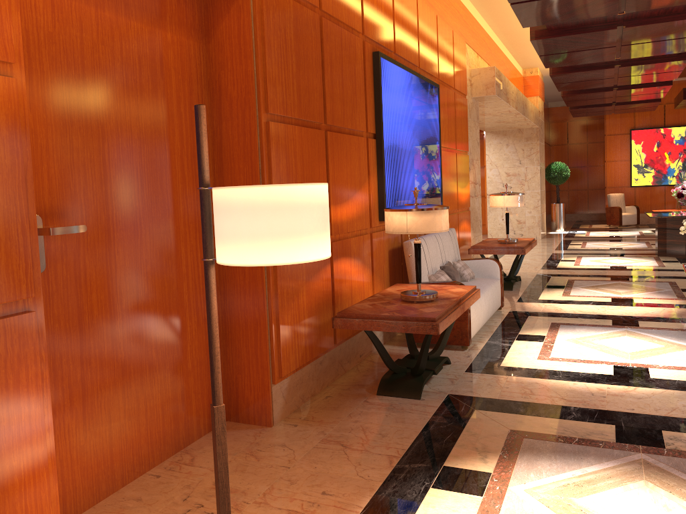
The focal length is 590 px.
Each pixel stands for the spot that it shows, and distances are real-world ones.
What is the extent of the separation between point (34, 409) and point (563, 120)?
21.1 meters

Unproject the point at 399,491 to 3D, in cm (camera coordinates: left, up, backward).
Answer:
(-26, -121, -277)

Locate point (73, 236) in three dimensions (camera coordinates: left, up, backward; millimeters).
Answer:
(1213, -15, -2669)

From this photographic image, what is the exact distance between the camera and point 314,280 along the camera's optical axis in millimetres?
4029

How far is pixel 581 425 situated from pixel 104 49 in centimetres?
326

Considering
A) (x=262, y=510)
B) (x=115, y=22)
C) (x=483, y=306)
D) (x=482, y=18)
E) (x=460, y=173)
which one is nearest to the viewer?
(x=262, y=510)

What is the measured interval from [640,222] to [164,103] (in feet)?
58.5

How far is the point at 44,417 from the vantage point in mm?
2122

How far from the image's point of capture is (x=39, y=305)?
6.92ft

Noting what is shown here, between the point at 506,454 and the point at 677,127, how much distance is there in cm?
1729

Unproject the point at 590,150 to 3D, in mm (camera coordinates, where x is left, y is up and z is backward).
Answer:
(-8494, 2829, -20369)

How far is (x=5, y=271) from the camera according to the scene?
1964mm

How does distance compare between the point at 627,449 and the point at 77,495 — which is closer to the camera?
the point at 77,495

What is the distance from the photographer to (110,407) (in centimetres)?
286

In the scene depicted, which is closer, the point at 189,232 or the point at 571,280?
the point at 189,232

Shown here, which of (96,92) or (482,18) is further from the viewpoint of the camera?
(482,18)

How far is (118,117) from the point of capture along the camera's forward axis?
292 cm

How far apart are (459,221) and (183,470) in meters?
5.65

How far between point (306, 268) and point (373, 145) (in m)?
1.59

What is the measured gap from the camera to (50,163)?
8.41ft

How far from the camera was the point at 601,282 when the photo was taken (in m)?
8.12

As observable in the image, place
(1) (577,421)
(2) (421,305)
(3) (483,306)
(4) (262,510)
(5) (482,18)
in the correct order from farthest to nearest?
(5) (482,18) > (3) (483,306) > (2) (421,305) > (1) (577,421) > (4) (262,510)

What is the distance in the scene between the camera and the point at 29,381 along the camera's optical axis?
204cm
